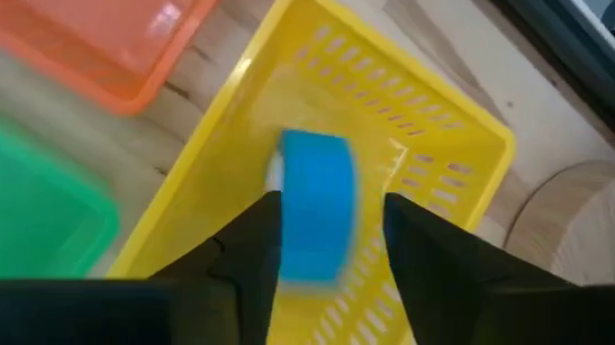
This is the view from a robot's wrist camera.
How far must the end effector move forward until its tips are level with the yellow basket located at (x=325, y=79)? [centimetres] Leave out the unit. 8.1
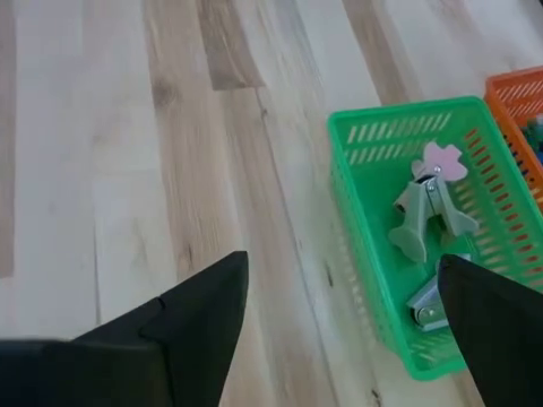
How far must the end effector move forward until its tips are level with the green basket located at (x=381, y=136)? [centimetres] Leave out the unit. 15.3
